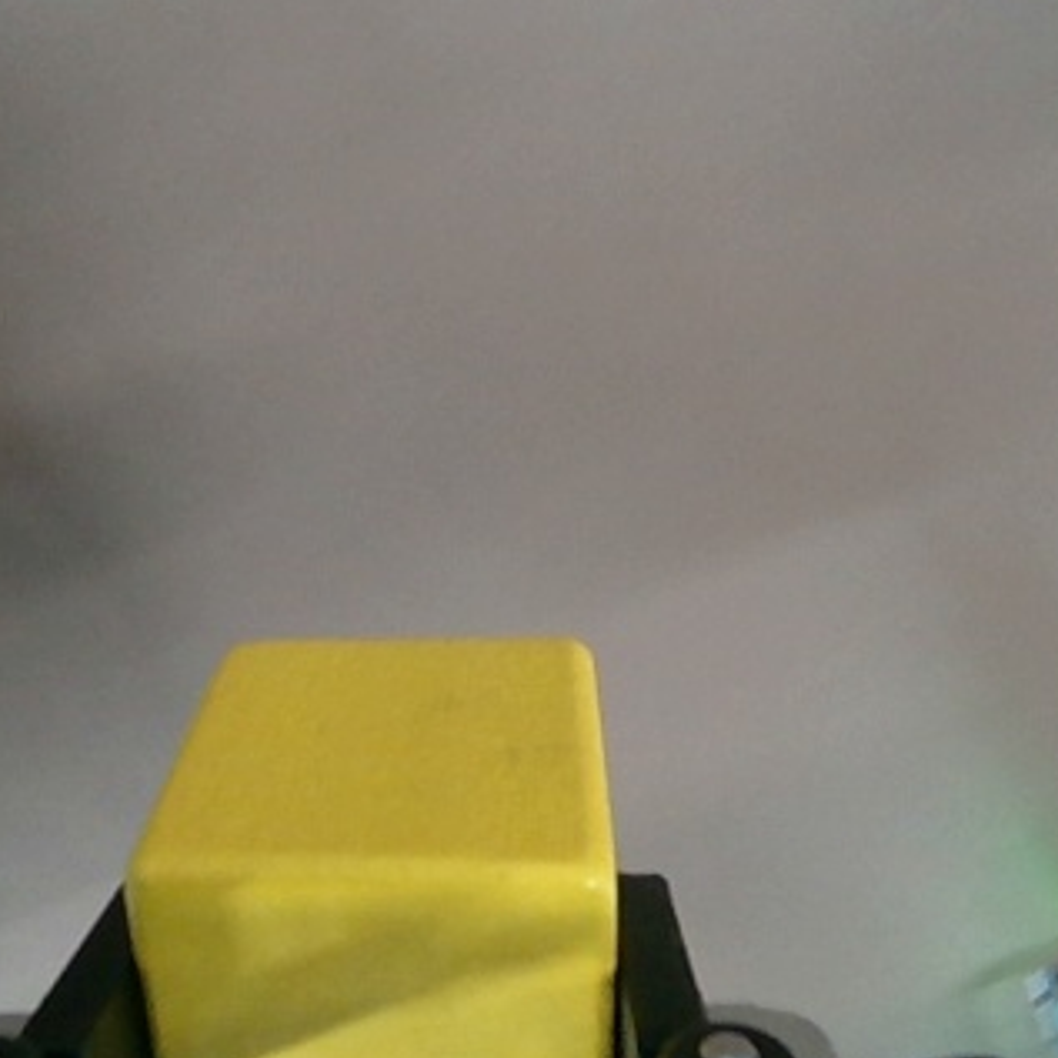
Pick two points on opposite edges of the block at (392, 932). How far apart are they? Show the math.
Real size ≈ 4.9 cm
Endpoints: (131, 932), (619, 932)
Apparent size = 619 - 131 = 488 px
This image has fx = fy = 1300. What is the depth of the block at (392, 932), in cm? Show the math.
Depth = focal length · real size / apparent size = 1300 · 4.9 / 488 = 13.1 cm
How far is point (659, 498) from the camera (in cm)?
44.7
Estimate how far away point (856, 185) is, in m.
0.39
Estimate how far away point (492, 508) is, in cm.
44.3
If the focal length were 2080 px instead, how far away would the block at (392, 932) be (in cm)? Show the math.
Depth = focal length · real size / apparent size = 2080 · 4.9 / 488 = 20.9 cm
